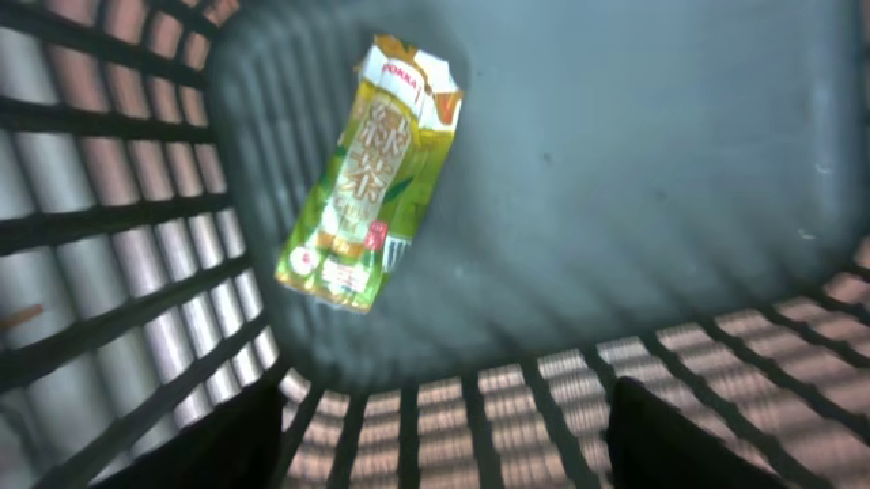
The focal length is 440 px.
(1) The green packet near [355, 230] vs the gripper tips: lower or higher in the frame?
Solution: Higher.
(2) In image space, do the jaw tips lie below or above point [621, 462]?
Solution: Above.
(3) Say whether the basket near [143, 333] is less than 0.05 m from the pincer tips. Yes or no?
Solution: No.
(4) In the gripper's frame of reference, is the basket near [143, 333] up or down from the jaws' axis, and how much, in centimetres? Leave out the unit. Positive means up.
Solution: -2.9
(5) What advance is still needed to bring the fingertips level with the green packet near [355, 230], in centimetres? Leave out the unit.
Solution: 13.1
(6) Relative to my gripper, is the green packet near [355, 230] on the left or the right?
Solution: left
